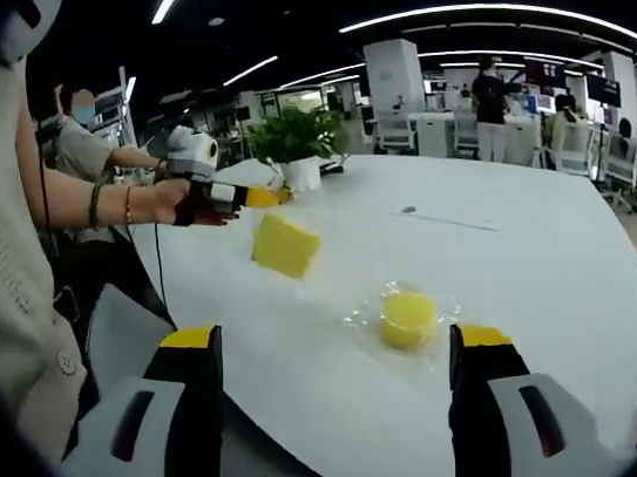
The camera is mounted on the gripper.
Pushing the large yellow block seen at (284, 247) to the potted plant seen at (292, 138) moves it, in depth from the camera, farther
The side of the image the rounder yellow block seen at (407, 324) must move toward to reach the potted plant seen at (292, 138) is the left.
To place the large yellow block seen at (284, 247) at the rounder yellow block seen at (407, 324), the robot would have to move it horizontally to the right in the image.
The rounder yellow block seen at (407, 324) is the target; the vertical direction the large yellow block seen at (284, 247) needs to travel in the image is down.
Compared with the rounder yellow block seen at (407, 324), the potted plant seen at (292, 138) is, in distance from the camera, farther.
Considering only the image's vertical axis, the way the potted plant seen at (292, 138) lies from the rounder yellow block seen at (407, 324) is up.
